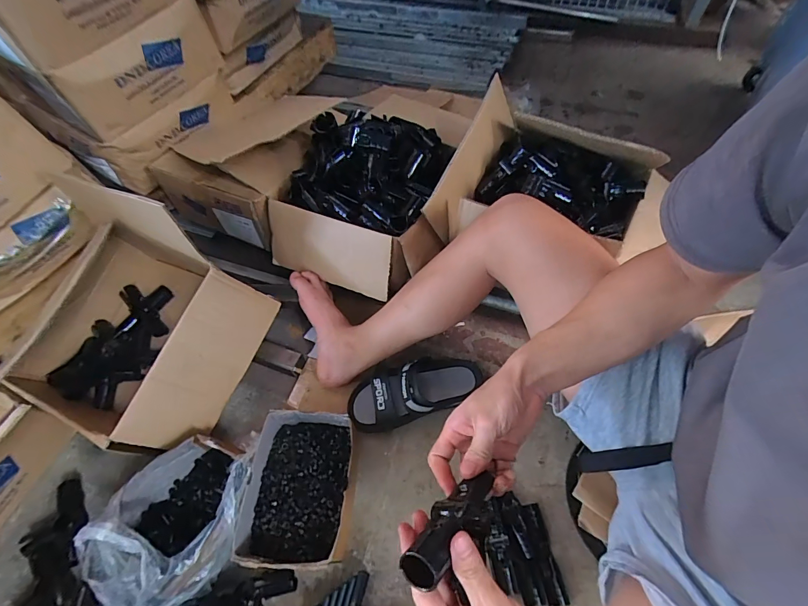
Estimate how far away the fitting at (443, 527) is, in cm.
32.3
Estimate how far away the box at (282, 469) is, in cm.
60.3
